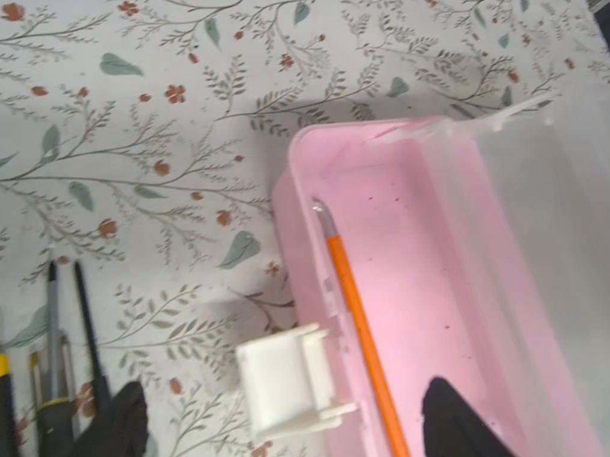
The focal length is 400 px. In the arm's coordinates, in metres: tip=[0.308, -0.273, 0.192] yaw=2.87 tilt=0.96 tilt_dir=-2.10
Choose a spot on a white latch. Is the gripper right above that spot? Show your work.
White latch: at (287, 391)
Where the gripper would land: (182, 392)
Offset right in the picture ≈ 0.053 m
Offset up in the picture ≈ 0.000 m
Picture right, in the arm's axes = (cos(yaw), sin(yaw)) = (cos(2.87), sin(2.87)) = (-0.963, 0.268)
Picture up, in the arm's axes = (-sin(yaw), cos(yaw)) = (-0.268, -0.963)
Move = offset right × picture right + offset up × picture up = 0.053 × (-0.963, 0.268) + 0.000 × (-0.268, -0.963) = (-0.051, 0.014) m
New position = tip + move = (0.308, -0.273) + (-0.051, 0.014) = (0.257, -0.259) m
Length of the move = √((-0.051)² + 0.014²) = 0.053 m
Lined up (within 0.02 m)? 0.053 ≥ 0.02, so no
